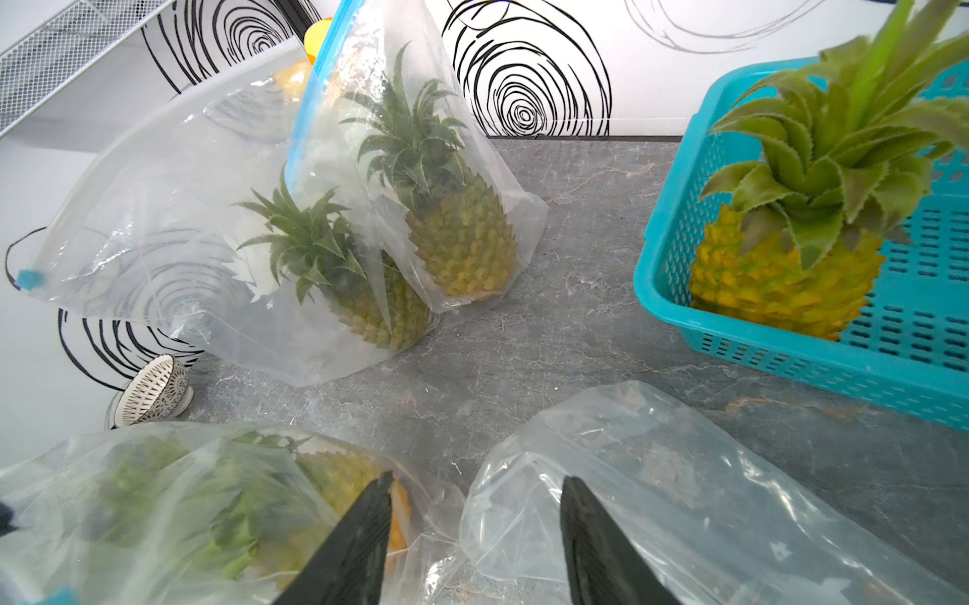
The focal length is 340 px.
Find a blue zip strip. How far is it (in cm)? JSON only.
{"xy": [334, 41], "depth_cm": 23.8}
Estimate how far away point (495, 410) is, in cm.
35.2
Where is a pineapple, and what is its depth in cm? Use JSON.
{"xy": [462, 236], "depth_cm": 34.1}
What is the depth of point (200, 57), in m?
0.59
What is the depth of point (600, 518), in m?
0.07
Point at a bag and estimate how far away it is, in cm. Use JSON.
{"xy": [738, 538], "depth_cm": 23.4}
